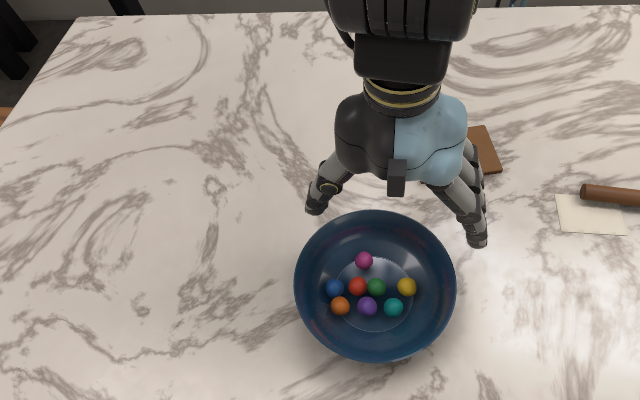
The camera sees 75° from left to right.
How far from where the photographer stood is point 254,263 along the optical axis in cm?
58.2

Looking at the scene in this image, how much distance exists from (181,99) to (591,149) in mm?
687

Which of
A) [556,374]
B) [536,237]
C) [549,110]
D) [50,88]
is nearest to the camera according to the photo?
[556,374]

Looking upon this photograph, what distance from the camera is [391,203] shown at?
608 mm

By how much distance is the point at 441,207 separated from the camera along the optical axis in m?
0.60

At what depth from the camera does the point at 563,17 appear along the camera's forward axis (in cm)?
77.9

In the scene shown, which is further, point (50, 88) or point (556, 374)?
point (50, 88)

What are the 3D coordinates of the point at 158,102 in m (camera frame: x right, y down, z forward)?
(-0.301, -0.182, 0.782)

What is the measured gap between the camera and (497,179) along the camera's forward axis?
2.000 ft

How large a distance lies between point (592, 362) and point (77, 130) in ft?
2.83

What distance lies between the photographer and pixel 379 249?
55.9 cm

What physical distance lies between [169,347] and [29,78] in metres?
2.27

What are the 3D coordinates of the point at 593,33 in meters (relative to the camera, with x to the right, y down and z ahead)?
(0.488, -0.297, 0.748)

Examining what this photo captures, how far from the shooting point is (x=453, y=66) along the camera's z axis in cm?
74.4

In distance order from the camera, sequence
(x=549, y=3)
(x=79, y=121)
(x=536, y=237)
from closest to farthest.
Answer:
1. (x=536, y=237)
2. (x=79, y=121)
3. (x=549, y=3)

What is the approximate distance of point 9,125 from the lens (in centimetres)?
79.5

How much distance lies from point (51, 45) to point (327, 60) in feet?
7.31

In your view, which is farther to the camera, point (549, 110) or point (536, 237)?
point (549, 110)

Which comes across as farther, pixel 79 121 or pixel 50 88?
pixel 50 88

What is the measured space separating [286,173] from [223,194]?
10.3 cm

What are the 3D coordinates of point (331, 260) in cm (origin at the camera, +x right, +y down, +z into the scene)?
(1.5, 8.0, 55.4)

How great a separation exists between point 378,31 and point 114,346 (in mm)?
508

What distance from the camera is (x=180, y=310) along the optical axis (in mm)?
558
